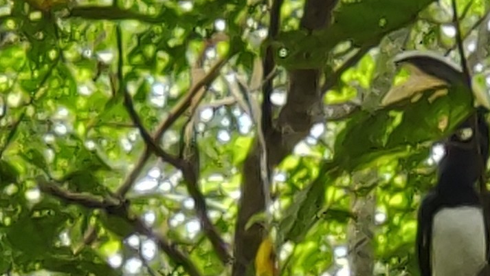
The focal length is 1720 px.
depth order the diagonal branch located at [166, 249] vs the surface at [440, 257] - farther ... The surface at [440, 257]
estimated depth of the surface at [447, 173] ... 13.0 feet
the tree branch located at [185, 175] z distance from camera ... 8.9 feet
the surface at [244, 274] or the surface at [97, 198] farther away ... The surface at [244, 274]
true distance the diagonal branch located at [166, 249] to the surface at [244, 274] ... 1.2 feet
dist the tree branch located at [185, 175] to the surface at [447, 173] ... 4.4 feet
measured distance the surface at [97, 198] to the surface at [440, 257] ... 5.0 feet
